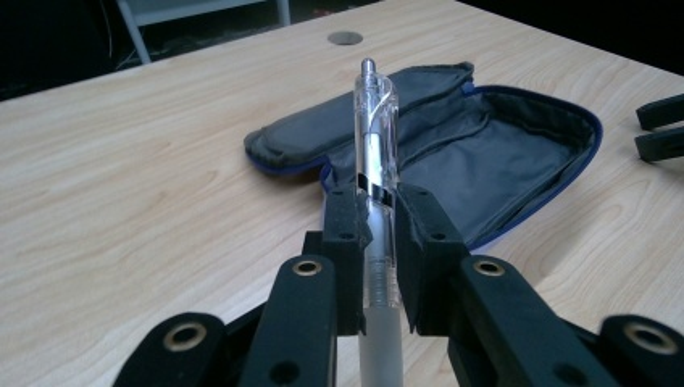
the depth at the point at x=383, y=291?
0.097 metres
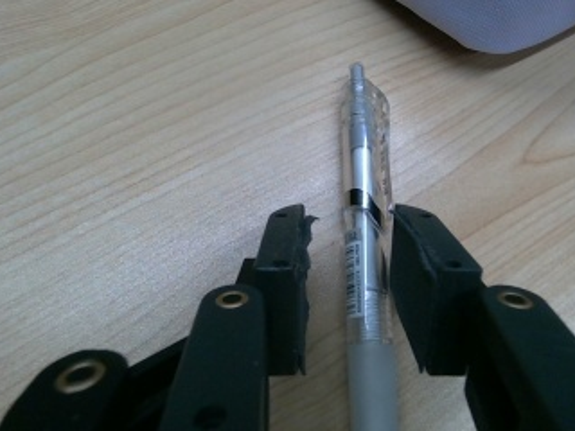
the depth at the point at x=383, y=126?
0.125 metres
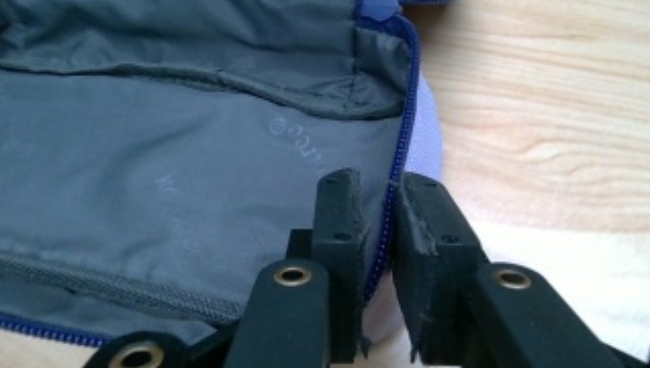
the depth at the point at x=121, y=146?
0.175 metres
